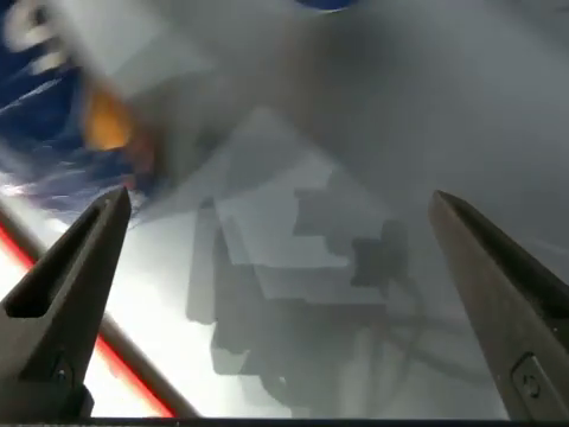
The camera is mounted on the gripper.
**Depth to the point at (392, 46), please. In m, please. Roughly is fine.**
0.25 m

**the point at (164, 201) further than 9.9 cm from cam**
Yep

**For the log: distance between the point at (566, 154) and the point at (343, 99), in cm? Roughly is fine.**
14 cm

